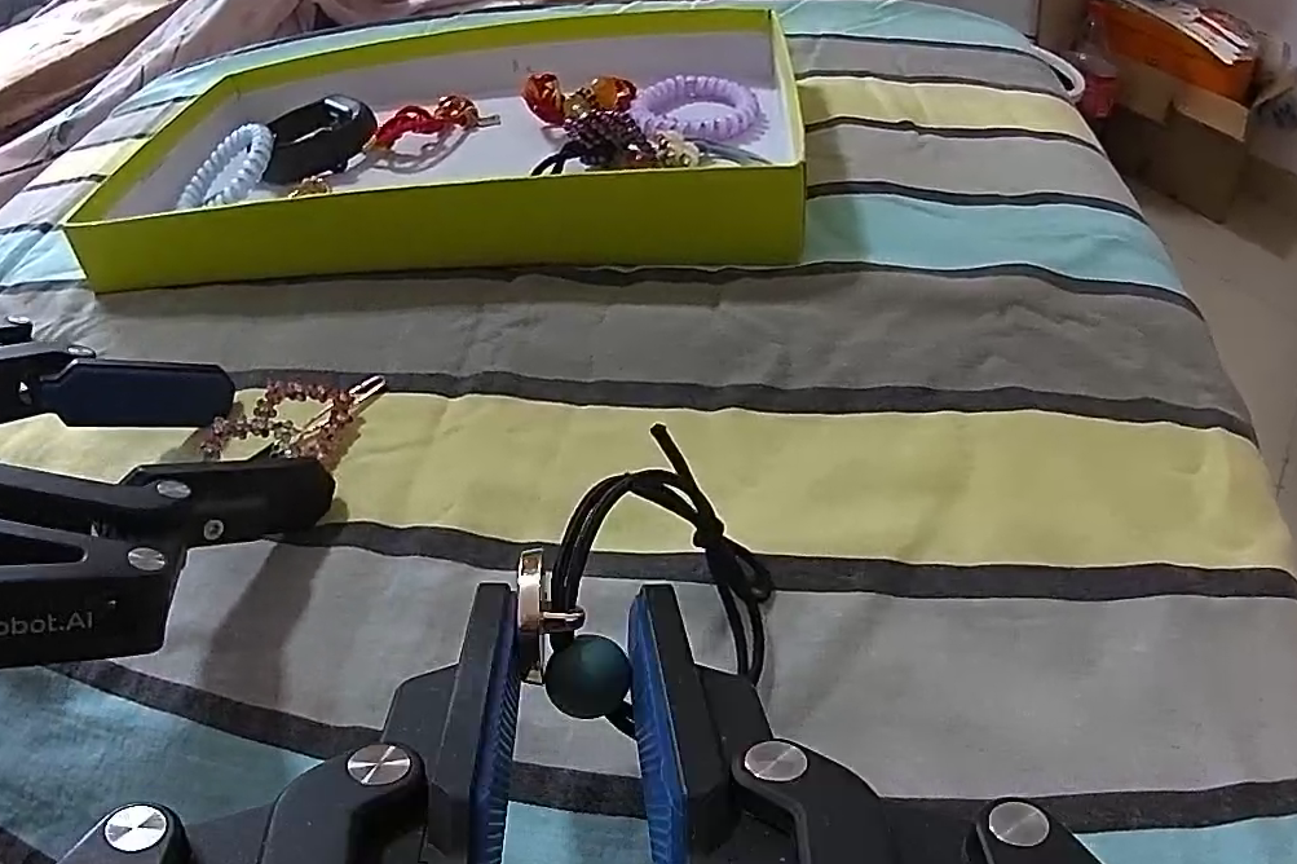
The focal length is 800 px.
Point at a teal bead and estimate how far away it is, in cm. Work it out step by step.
Position in the image: (590, 673)
Edges: (565, 642), (611, 710)
Span in the image = √((611 - 565)² + (710 - 642)²) = 82 px
Real span ≈ 1.3 cm
Depth = focal length · real span / span in the image = 800 · 1.3 / 82 = 12.7 cm
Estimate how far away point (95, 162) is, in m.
0.405
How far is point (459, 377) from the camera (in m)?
0.215
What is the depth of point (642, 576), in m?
0.162
